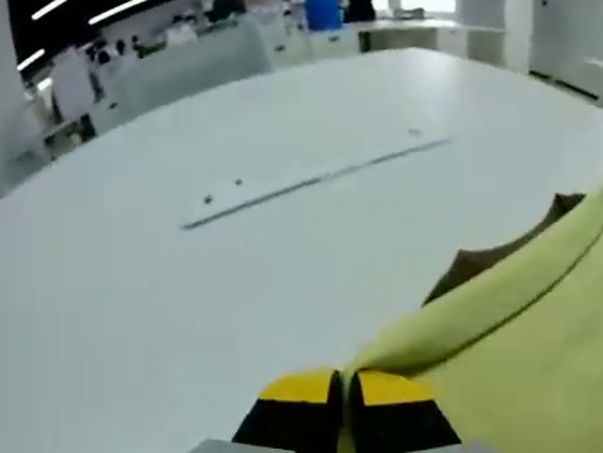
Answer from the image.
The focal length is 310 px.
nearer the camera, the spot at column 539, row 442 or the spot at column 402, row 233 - the spot at column 539, row 442
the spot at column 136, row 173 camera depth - 0.389 m
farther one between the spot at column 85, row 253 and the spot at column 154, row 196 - the spot at column 154, row 196
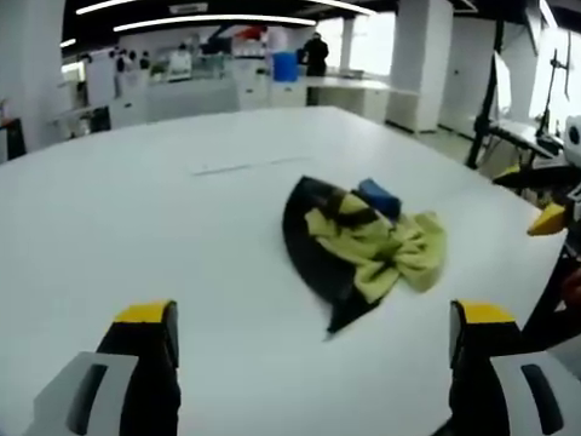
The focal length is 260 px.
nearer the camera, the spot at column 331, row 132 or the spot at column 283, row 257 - the spot at column 283, row 257
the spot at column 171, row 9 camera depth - 3.625 m
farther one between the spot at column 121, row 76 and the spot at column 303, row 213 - the spot at column 121, row 76
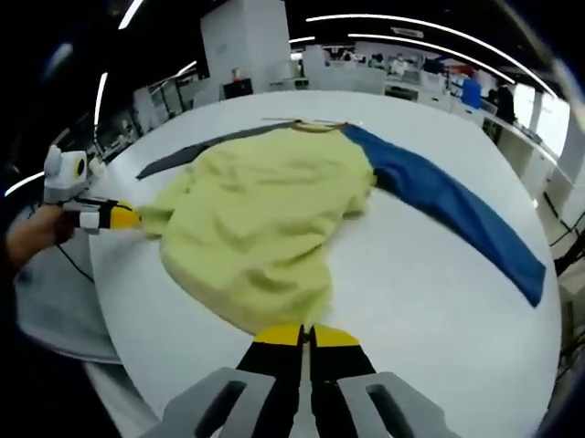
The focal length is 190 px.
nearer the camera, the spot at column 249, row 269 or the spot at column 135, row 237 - the spot at column 249, row 269
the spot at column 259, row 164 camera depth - 0.257 m
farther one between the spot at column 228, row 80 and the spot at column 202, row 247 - the spot at column 228, row 80
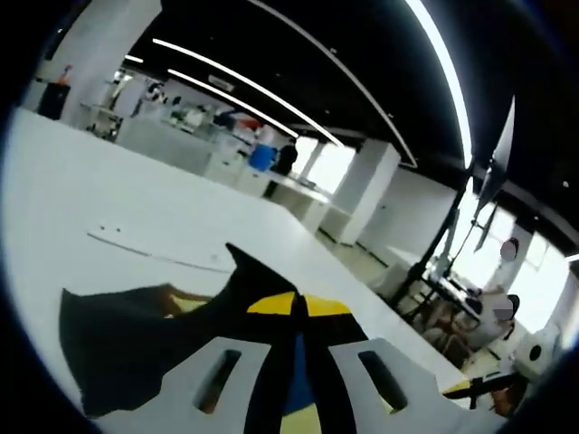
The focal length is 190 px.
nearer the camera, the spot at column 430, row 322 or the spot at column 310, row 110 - the spot at column 430, row 322
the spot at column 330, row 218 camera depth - 4.184 m
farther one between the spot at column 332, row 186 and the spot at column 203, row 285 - the spot at column 332, row 186
